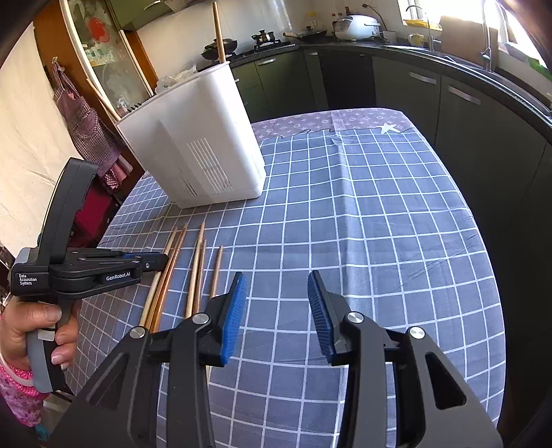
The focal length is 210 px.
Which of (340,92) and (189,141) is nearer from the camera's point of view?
(189,141)

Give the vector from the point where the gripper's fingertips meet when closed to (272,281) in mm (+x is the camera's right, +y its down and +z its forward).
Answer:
(-3, 11, 54)

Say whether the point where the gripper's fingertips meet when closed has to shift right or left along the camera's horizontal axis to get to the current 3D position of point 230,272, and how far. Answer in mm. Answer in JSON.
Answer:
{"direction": "left", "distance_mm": 43}

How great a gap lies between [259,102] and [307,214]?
167.2cm

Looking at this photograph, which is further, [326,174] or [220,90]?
[326,174]

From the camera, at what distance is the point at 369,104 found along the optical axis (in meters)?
0.900

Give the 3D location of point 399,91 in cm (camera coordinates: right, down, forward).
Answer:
(51.3, -55.9, 62.8)

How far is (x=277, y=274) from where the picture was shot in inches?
7.34

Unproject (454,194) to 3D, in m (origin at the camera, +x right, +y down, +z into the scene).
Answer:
(0.207, -0.038, 0.177)

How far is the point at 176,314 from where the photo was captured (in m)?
0.186

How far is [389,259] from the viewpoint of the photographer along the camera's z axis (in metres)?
0.164

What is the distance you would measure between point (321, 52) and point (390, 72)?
2.216ft

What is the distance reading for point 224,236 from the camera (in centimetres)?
23.3

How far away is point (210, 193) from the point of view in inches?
10.09

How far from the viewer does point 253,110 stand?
5.168ft

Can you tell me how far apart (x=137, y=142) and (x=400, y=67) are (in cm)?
88.9

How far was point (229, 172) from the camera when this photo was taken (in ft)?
0.741

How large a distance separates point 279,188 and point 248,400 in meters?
0.228

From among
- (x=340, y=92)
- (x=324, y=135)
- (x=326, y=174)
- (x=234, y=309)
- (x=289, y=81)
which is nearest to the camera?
(x=234, y=309)

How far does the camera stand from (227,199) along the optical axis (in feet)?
0.866

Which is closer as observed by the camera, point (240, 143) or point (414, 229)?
point (414, 229)

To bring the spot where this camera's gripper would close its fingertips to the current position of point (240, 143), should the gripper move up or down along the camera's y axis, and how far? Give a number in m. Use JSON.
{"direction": "up", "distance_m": 0.120}

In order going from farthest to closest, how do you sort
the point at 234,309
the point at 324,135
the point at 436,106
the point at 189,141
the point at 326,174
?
the point at 436,106 → the point at 324,135 → the point at 326,174 → the point at 189,141 → the point at 234,309

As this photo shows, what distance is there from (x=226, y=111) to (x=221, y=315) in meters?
0.170

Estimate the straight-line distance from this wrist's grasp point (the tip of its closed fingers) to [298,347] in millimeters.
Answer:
58

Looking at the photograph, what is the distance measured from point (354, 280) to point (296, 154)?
0.204m

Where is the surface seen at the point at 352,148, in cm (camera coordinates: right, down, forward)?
(11.0, -11.2, 27.3)
